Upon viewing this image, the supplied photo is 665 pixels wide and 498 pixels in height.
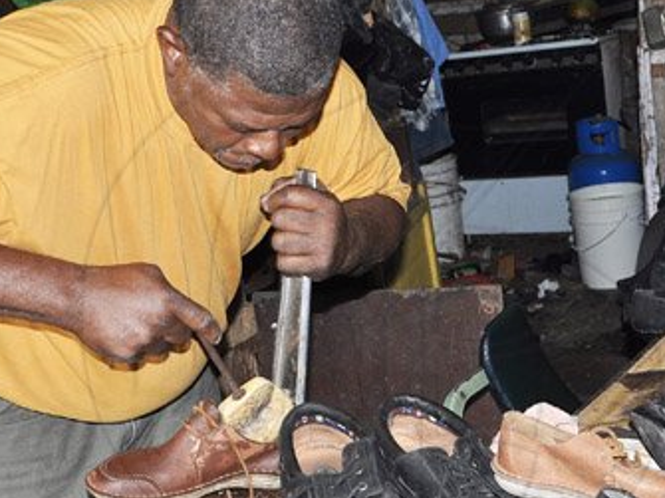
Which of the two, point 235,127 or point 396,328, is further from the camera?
point 396,328

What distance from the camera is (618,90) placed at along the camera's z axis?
8029 mm

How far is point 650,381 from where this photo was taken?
9.54 ft

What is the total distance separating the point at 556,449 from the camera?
2139 mm

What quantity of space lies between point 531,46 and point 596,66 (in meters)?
0.47

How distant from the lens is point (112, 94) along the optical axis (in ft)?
8.29

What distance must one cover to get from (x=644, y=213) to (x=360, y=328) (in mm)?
3929

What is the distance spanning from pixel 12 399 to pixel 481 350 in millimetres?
1222

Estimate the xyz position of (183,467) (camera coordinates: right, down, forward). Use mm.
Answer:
(-301, 442, 2397)

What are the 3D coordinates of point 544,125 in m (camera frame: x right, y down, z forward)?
(1.48, -0.86, 8.18)

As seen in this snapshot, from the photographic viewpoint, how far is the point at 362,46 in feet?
16.3

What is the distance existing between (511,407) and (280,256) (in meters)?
0.82

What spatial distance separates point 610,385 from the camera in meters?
2.92

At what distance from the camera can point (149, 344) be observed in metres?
2.30

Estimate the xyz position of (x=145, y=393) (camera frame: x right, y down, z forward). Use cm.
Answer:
(-43, 33, 273)

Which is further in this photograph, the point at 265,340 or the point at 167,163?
the point at 265,340

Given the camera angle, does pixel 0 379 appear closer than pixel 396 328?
Yes

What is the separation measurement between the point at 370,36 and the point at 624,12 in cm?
498

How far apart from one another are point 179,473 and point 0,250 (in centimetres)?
57

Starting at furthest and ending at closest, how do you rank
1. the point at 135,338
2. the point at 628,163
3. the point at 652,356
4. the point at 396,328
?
the point at 628,163, the point at 396,328, the point at 652,356, the point at 135,338

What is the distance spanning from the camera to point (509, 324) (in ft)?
10.9

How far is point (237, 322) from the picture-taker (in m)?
4.06

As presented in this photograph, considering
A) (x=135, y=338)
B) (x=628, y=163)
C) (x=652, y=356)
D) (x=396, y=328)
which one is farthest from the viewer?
(x=628, y=163)
